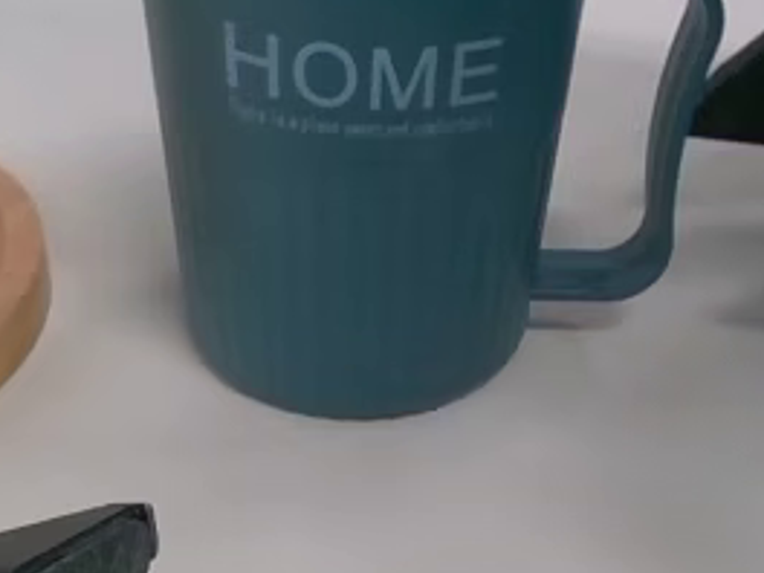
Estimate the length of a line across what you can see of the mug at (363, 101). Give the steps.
Actual size ≈ 10.3 cm
Edges: (162, 130), (713, 53)
Size in the image = √((713 - 162)² + (130 - 53)²) = 556 px
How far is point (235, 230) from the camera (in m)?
0.201
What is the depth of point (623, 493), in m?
0.217
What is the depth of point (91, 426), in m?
0.224
